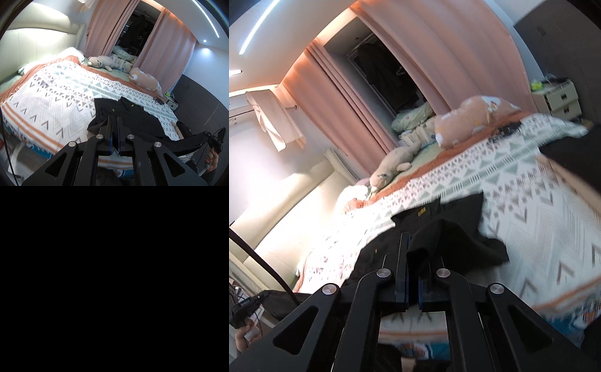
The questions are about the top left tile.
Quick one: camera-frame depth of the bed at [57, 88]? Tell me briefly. That's 51 centimeters.
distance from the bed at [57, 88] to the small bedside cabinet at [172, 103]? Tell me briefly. Somewhere around 205 centimeters.
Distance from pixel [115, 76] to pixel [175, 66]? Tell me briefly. approx 150 centimeters
